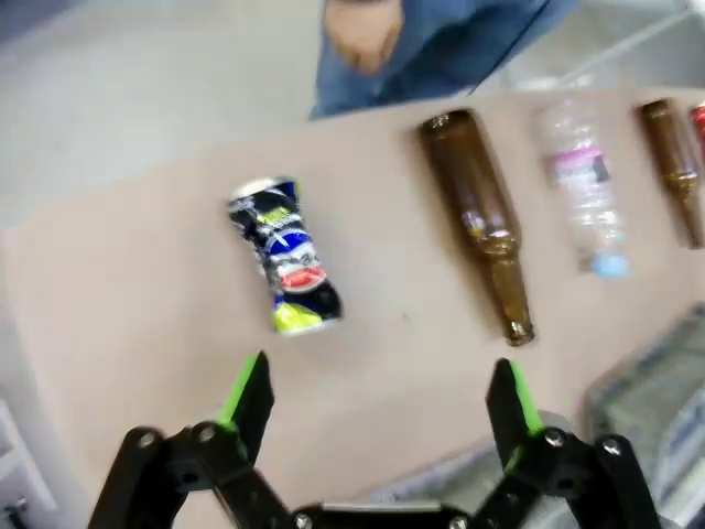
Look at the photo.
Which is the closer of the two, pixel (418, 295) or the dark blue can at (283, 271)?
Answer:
the dark blue can at (283, 271)
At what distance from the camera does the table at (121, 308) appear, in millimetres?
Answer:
268 millimetres
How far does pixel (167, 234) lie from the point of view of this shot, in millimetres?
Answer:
281 millimetres
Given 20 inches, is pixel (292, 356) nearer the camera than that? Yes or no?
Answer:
yes
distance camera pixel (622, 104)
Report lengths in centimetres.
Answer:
43.4 centimetres
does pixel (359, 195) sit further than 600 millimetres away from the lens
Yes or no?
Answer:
no
